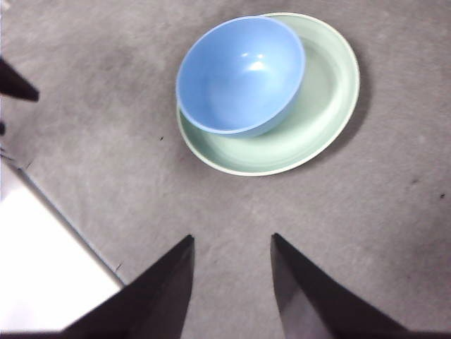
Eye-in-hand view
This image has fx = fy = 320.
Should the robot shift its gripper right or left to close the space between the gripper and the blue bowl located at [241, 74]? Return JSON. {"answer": "right"}
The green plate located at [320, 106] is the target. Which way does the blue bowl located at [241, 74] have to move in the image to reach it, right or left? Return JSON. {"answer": "right"}
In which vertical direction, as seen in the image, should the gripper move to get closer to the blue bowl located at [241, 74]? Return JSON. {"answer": "up"}
